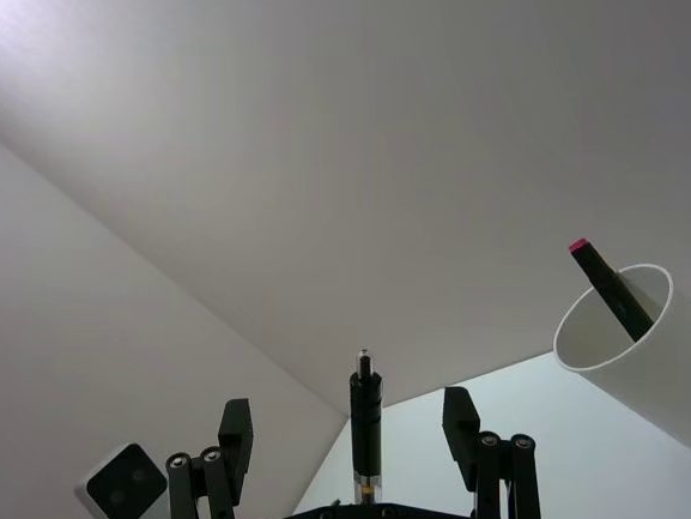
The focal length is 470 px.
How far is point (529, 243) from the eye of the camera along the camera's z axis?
46.2 cm

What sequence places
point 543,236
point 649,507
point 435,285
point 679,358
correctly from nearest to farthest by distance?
point 679,358
point 649,507
point 543,236
point 435,285

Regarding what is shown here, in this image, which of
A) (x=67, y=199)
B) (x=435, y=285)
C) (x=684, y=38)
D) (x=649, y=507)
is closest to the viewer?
(x=684, y=38)

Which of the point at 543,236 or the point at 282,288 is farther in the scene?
the point at 282,288

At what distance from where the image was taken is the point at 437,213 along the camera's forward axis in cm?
49.7

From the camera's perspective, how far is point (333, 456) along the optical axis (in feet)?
2.821

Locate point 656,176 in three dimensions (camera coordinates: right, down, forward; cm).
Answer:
(23.4, -6.2, 35.8)

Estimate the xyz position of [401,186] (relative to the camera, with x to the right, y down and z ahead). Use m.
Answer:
(0.059, -0.076, 0.496)

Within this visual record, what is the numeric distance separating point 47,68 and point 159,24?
0.817ft

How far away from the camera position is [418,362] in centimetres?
69.9

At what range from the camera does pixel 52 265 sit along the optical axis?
0.746 meters

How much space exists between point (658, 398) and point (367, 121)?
1.069 feet

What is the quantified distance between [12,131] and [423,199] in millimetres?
730

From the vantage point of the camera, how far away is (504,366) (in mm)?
611

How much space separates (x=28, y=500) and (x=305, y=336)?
45.2cm

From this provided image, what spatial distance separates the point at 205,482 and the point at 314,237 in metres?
0.486

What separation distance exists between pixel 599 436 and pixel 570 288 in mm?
144

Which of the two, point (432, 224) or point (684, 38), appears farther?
point (432, 224)

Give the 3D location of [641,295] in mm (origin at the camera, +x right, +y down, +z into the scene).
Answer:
(202, 25, 324)

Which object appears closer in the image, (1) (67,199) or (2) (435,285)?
(2) (435,285)

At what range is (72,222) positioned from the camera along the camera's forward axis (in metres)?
0.788

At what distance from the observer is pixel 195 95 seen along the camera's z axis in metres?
0.539

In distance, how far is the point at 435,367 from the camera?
2.257 ft
